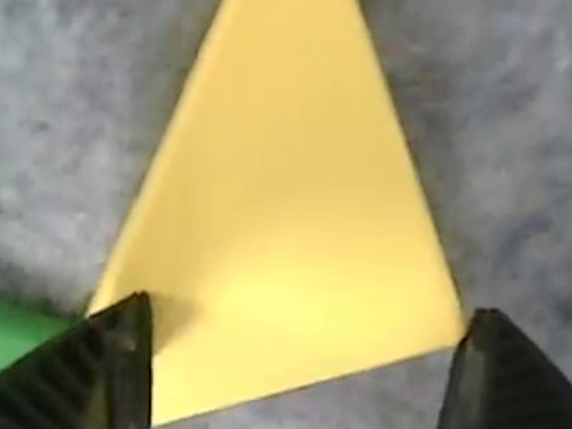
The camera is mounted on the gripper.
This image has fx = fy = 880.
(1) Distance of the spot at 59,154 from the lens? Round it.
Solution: Around 5 in.
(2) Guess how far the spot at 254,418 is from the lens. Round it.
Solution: Around 6 in.
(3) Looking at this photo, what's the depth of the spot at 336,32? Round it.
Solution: Around 4 in.
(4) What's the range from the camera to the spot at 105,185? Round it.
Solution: Around 5 in.
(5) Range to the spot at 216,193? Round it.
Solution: Around 5 in.
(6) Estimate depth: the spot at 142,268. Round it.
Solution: Around 5 in.
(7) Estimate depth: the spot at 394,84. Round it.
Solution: Around 4 in.
